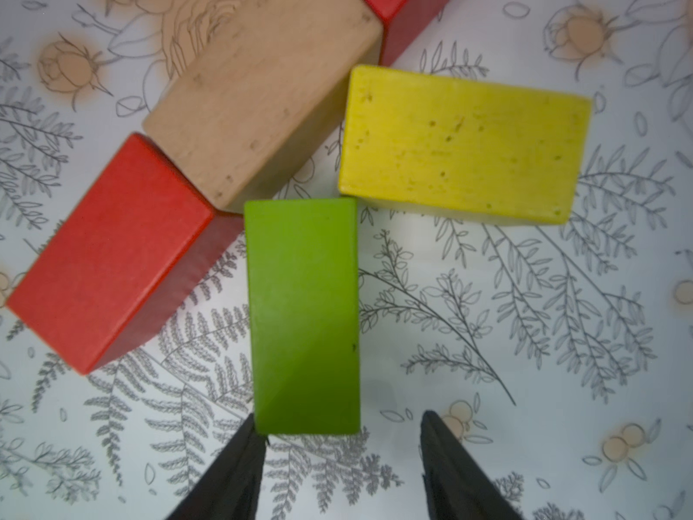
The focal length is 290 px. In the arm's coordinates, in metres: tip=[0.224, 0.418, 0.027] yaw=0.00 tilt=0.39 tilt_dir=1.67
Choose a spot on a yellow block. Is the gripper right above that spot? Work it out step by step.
Yellow block: at (463, 144)
Where the gripper would land: (341, 401)
Offset right in the picture ≈ 0.030 m
Offset up in the picture ≈ 0.079 m
Picture right, in the arm's axes = (cos(yaw), sin(yaw)) = (cos(0.00), sin(0.00)) = (1.000, 0.000)
Picture up, in the arm's axes = (-sin(yaw), cos(yaw)) = (0.000, 1.000)
Move = offset right × picture right + offset up × picture up = 0.030 × (1.000, 0.000) + 0.079 × (0.000, 1.000) = (0.030, 0.079) m
Target = tip + move = (0.224, 0.418) + (0.030, 0.079) = (0.254, 0.497) m
Distance to move = √(0.030² + 0.079²) = 0.085 m
Lined up (within 0.02 m)? 0.085 ≥ 0.02, so no
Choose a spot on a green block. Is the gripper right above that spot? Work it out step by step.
Green block: at (303, 311)
Where the gripper would land: (341, 401)
Offset right in the picture ≈ -0.010 m
Offset up in the picture ≈ 0.039 m
Picture right, in the arm's axes = (cos(yaw), sin(yaw)) = (cos(0.00), sin(0.00)) = (1.000, 0.000)
Picture up, in the arm's axes = (-sin(yaw), cos(yaw)) = (0.000, 1.000)
Move = offset right × picture right + offset up × picture up = -0.010 × (1.000, 0.000) + 0.039 × (0.000, 1.000) = (-0.010, 0.039) m
Target = tip + move = (0.224, 0.418) + (-0.010, 0.039) = (0.214, 0.457) m
Distance to move = √((-0.010)² + 0.039²) = 0.040 m
Lined up (within 0.02 m)? 0.040 ≥ 0.02, so no
